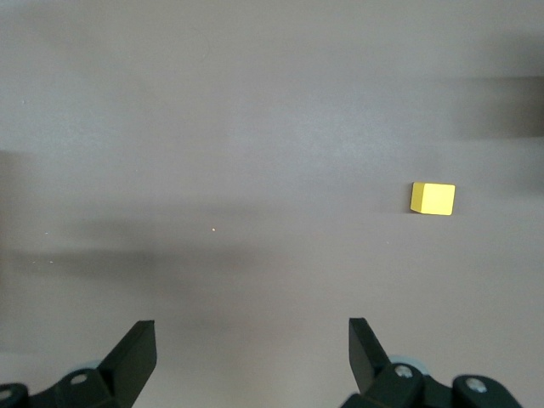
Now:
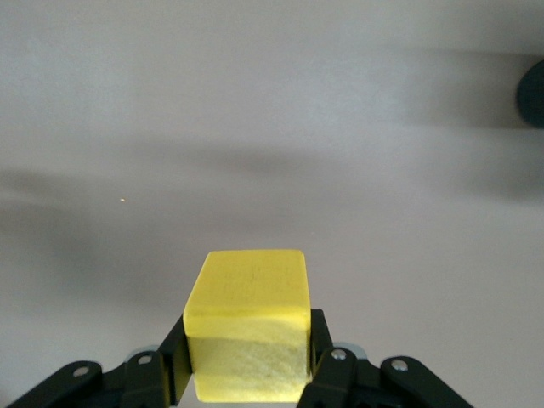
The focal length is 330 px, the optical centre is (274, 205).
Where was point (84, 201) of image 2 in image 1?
[177, 235]
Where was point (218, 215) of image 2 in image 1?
[302, 235]
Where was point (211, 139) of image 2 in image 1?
[293, 168]
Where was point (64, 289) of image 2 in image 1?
[155, 322]
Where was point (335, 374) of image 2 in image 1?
on the gripper
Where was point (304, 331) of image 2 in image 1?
moved
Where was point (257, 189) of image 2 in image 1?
[336, 208]
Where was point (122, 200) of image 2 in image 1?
[213, 229]
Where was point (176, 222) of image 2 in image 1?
[264, 245]
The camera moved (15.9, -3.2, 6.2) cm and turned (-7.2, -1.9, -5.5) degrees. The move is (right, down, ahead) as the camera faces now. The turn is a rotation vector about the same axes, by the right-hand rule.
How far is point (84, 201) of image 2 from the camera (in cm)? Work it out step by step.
Same point in image 1: (177, 235)
Lens distortion: small
Without the rotation = (177, 235) rotated by (7.2, 1.9, 5.5) degrees = (189, 185)
Shift in x = 189 - 84 = 105 px
Pixels from centre = 189 - 274 = -85 px
Depth = (focal length · move right - pixels from centre · move ahead) / shift = (330 · 15.9 - (-85) · 6.2) / 105 = (5247 - (-527)) / 105 = 5774 / 105 = 55.0 cm
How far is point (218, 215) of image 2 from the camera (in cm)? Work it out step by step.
Same point in image 1: (302, 235)
Lens distortion: small
Without the rotation = (302, 235) rotated by (7.2, 1.9, 5.5) degrees = (312, 197)
Shift in x = 312 - 218 = 94 px
Pixels from centre = 312 - 274 = 38 px
Depth = (focal length · move right - pixels from centre · move ahead) / shift = (330 · 15.9 - 38 · 6.2) / 94 = (5247 - 235.6) / 94 = 5011.4 / 94 = 53.3 cm
